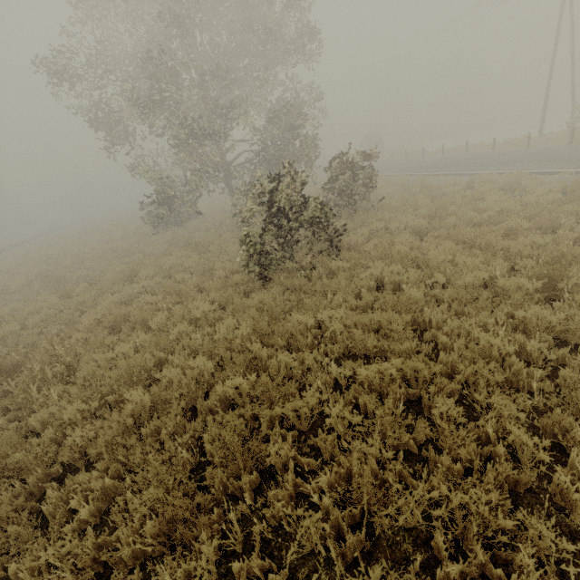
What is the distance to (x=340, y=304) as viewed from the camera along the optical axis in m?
6.79

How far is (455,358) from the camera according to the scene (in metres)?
4.45

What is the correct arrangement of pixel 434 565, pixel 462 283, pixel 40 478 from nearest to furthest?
pixel 434 565
pixel 40 478
pixel 462 283

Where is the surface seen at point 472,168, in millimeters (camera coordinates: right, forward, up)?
(11197, 17781, 7474)

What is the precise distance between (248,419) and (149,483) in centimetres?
144

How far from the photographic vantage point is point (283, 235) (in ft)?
29.2

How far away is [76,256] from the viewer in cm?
1961

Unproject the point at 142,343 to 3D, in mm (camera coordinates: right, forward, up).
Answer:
(-3366, 6629, -1233)

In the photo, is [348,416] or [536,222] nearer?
[348,416]

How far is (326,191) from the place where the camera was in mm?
14891

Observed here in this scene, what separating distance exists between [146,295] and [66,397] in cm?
469

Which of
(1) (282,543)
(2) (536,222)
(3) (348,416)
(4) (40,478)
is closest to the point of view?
(1) (282,543)

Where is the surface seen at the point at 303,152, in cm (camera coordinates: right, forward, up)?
(79, 1733, 820)

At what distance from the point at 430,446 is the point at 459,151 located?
32083 mm

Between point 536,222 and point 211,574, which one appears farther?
point 536,222

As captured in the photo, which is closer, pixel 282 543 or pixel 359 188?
pixel 282 543

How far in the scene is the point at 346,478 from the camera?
11.2 feet

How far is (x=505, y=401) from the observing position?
3.36 metres

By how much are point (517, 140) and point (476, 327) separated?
27448mm

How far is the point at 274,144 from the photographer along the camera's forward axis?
17.2 meters

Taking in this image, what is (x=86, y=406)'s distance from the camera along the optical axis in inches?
201

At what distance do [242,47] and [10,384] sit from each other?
827 inches
